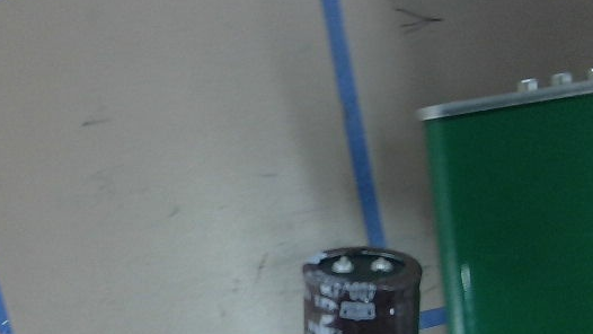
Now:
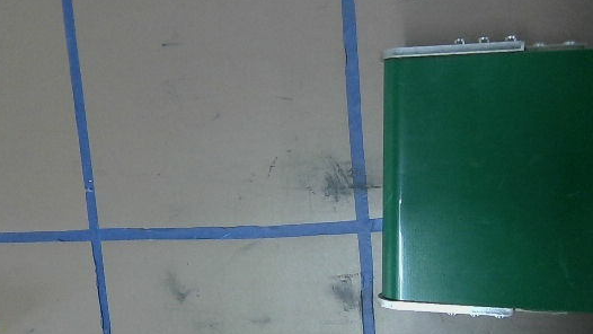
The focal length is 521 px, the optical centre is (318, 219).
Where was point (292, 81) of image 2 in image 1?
[274, 152]
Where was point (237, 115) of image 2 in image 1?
[203, 206]
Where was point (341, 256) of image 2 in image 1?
out of view
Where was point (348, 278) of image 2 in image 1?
out of view
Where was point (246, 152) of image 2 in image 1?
[223, 254]
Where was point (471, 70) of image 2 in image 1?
[558, 121]
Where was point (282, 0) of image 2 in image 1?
[245, 46]
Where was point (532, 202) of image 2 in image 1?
out of view
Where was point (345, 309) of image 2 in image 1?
out of view
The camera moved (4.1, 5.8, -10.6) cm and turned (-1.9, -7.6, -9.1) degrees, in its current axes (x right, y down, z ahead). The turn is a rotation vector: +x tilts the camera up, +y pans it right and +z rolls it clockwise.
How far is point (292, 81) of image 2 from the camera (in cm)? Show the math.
In image 1: (274, 152)
Lens distortion: small
With the camera's turn undone = (274, 152) rotated by (1.9, 7.6, 9.1) degrees = (355, 134)
Shift in x = 355 − 292 = 63 px
Pixels from centre = 355 − 318 = 37 px
Depth = (focal length × move right − pixels from centre × move ahead) / shift = (521 × 4.1 − 37 × (-10.6)) / 63 = (2136.1 − (-392.2)) / 63 = 2528.3 / 63 = 40.1 cm
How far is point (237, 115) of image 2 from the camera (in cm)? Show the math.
In image 1: (203, 206)
Lens distortion: small
With the camera's turn undone = (203, 206) rotated by (1.9, 7.6, 9.1) degrees = (278, 177)
Shift in y = 177 − 115 = 62 px
Pixels from centre = 177 − 219 = -42 px
Depth = (focal length × move down − pixels from centre × move ahead) / shift = (521 × 5.8 − (-42) × (-10.6)) / 62 = (3021.8 − 445.2) / 62 = 2576.6 / 62 = 41.6 cm
